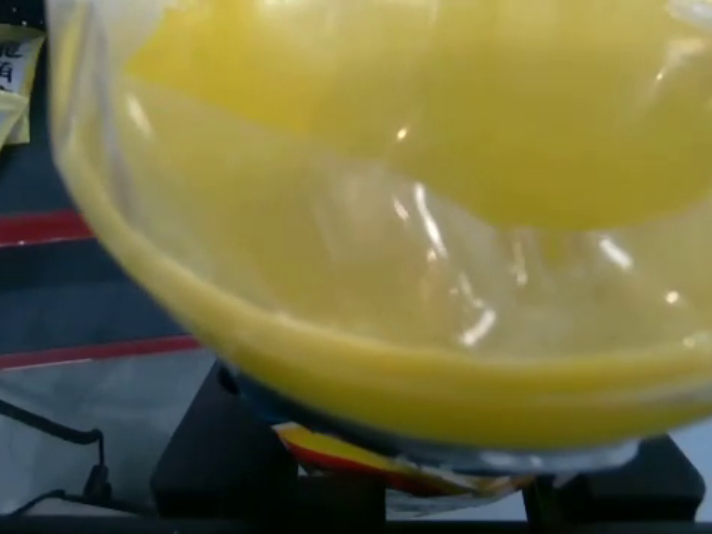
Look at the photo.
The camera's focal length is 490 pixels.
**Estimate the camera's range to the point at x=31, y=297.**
About 95.0 cm

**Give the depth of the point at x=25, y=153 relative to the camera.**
About 60.8 cm

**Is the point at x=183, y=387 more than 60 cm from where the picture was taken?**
Yep

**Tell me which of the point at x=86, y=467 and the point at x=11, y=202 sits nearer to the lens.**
The point at x=11, y=202

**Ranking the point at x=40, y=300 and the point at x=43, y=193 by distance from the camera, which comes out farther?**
The point at x=40, y=300

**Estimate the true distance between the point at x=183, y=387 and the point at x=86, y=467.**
About 22.8 cm

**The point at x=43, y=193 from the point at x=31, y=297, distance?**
About 46.6 cm

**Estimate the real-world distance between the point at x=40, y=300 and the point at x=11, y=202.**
About 44.4 cm

